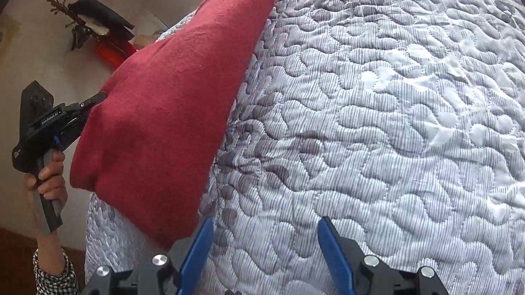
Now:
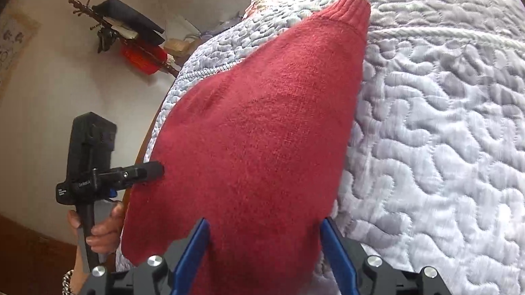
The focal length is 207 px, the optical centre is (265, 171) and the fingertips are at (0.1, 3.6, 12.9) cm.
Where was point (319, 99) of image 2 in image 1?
[225, 39]
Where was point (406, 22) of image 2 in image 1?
out of view
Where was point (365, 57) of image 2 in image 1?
[266, 16]
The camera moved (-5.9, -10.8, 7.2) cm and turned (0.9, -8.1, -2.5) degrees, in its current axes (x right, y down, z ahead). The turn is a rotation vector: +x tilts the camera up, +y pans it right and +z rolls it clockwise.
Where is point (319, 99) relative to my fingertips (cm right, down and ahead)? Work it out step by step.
In image 1: (225, 39)
Lens distortion: too large to triangulate
Depth ≈ 13.8 cm
Right of the camera ≈ 3.9 cm
Down from the camera ≈ -5.1 cm
From the fingertips = (right, down, depth) − fingertips = (3.9, -5.1, 13.8) − (0.1, 3.6, 12.9) = (3.8, -8.7, 0.9) cm
Between the fingers? no
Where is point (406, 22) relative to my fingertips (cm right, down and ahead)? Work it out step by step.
In image 1: out of view, so can't triangulate
Depth ≈ 12.7 cm
Right of the camera ≈ 14.0 cm
Down from the camera ≈ -14.7 cm
From the fingertips = (right, down, depth) − fingertips = (14.0, -14.7, 12.7) − (0.1, 3.6, 12.9) = (13.9, -18.3, -0.2) cm
Between the fingers? no
